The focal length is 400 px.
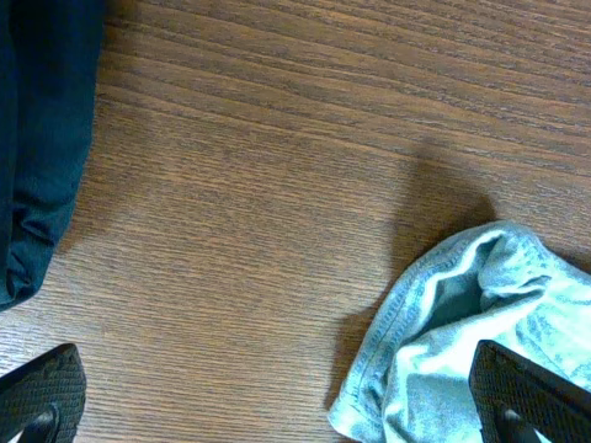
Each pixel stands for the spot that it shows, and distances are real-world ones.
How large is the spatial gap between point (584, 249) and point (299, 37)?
0.146 m

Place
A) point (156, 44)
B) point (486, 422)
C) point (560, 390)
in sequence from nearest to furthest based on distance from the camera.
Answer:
1. point (560, 390)
2. point (486, 422)
3. point (156, 44)

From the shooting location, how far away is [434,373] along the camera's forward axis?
0.529ft

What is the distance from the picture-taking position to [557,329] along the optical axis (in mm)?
163

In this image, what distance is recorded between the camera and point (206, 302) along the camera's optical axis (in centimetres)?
16.3

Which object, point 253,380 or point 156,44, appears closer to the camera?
point 156,44

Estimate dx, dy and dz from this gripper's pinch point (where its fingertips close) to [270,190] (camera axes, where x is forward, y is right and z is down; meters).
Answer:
(0.061, -0.006, -0.046)

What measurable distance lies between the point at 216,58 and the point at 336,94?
46mm

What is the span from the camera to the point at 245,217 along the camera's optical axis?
6.18 inches

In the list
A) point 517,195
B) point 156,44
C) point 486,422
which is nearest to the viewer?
point 486,422

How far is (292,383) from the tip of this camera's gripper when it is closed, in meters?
0.086

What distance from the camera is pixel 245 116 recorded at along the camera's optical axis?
14.9cm

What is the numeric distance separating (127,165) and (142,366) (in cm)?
8.4

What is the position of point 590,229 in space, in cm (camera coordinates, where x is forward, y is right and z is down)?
(17.0, 12.3, 0.3)

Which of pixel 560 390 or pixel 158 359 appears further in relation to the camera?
pixel 158 359

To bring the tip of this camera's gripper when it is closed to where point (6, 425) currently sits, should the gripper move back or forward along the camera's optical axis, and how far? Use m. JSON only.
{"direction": "back", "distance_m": 0.028}

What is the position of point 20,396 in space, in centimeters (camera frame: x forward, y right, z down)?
(7.0, -5.0, 3.2)

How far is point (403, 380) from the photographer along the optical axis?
6.36 inches

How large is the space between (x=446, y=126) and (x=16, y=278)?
15.9 cm

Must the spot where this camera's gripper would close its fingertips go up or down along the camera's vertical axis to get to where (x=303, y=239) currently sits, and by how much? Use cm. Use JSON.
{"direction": "up", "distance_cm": 2.7}

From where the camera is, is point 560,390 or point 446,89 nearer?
point 560,390

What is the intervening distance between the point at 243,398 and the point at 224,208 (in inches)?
3.31

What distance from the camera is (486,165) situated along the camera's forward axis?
0.527 ft

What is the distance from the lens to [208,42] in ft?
0.469

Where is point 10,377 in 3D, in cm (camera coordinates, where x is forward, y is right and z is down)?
(7.3, -5.4, 3.0)

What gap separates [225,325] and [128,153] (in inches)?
3.10

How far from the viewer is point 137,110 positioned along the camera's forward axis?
0.477 ft
